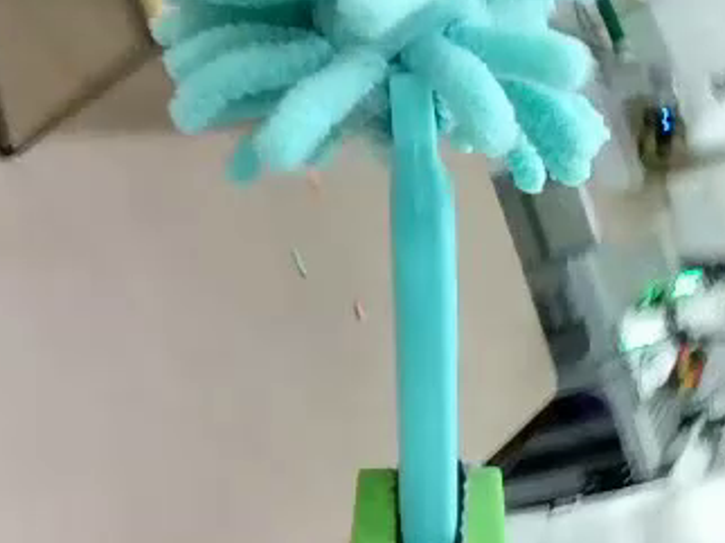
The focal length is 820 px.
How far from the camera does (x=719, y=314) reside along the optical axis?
1.94 metres

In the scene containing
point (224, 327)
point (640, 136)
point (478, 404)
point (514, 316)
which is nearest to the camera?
point (224, 327)

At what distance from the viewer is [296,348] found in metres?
0.69

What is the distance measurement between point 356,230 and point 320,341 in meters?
0.15

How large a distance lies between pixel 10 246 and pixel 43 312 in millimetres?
46

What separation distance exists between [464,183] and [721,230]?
250.6 centimetres

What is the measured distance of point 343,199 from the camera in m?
0.82

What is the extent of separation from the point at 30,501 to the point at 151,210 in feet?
0.79

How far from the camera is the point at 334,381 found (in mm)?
715

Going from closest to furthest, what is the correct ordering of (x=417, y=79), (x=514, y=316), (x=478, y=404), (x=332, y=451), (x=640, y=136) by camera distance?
(x=417, y=79) → (x=332, y=451) → (x=478, y=404) → (x=514, y=316) → (x=640, y=136)

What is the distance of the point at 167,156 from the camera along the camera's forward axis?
627 mm

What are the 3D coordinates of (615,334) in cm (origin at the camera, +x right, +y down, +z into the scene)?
(64.4, 15.9, 200.8)

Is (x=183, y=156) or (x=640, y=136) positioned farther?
(x=640, y=136)

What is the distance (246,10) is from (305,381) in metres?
0.58

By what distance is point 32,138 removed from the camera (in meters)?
0.51

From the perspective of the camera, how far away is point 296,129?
11.0 centimetres

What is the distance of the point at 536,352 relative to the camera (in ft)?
3.66

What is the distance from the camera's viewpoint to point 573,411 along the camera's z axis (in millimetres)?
2589

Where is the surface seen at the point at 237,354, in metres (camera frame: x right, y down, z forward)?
(-0.097, 0.064, 0.625)

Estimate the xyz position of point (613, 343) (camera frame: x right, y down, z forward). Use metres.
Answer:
(0.638, 0.182, 2.008)

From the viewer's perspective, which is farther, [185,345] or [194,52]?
[185,345]

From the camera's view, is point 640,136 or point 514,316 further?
point 640,136

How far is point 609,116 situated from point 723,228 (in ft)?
4.42
